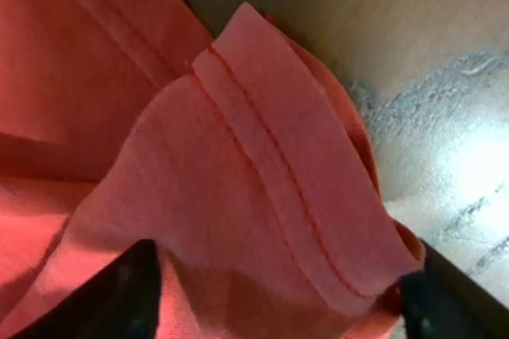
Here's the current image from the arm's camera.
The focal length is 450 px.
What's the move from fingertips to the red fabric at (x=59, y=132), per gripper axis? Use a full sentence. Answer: The hand-frame displacement from the fingertips to the red fabric is 2.2 in left, 0.7 in up and 1.2 in forward.
